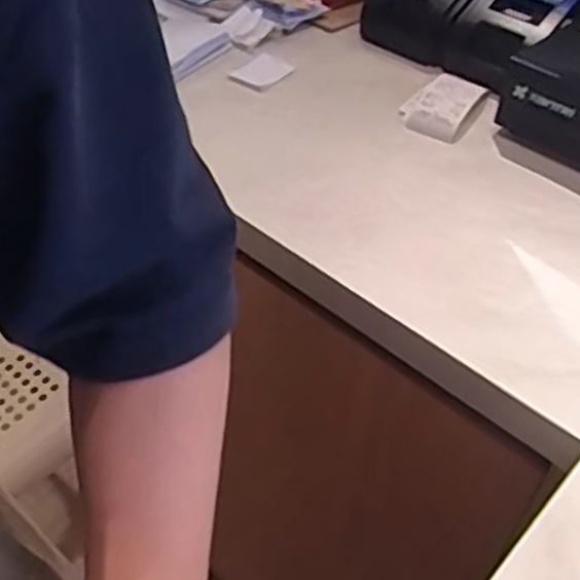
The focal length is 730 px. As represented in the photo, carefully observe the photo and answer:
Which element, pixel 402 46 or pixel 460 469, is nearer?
pixel 460 469

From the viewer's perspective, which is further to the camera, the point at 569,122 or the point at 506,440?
the point at 569,122

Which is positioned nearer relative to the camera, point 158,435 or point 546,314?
point 158,435

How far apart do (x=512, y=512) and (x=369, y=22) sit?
2.313 ft

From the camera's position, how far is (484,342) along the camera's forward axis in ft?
1.937

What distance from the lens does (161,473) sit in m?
0.336

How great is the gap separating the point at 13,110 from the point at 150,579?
21.2 cm

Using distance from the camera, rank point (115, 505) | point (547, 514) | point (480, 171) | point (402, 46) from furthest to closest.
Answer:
point (402, 46)
point (480, 171)
point (547, 514)
point (115, 505)

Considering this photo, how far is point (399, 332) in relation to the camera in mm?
621

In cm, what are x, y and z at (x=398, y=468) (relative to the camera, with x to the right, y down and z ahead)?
(10.3, 16.9, 69.6)

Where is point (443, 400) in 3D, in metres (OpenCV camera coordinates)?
(0.130, 0.094, 0.624)

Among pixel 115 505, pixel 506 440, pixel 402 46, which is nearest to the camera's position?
pixel 115 505

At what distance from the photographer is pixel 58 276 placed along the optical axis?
0.290 m

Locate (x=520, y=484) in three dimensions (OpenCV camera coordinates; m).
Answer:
(0.189, 0.159, 0.605)

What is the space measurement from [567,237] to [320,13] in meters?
0.508

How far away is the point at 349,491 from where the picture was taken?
2.431 feet

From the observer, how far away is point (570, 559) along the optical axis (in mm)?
473

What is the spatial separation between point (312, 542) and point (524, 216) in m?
0.406

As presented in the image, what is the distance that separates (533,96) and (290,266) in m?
0.343

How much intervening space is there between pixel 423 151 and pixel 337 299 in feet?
0.821

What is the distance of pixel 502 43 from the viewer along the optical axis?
0.912 m

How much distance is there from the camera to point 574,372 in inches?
22.76

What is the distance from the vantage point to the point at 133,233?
0.949 ft
